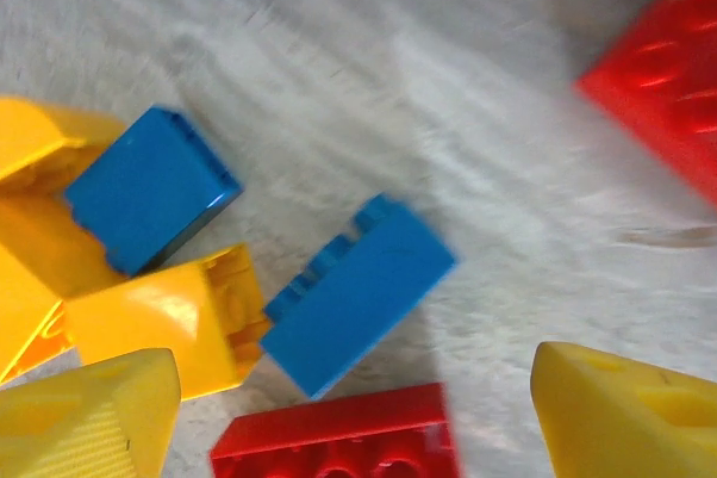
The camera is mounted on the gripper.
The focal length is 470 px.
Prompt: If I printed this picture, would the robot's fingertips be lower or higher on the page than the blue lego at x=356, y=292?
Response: lower

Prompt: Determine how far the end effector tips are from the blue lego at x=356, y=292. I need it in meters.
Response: 0.023

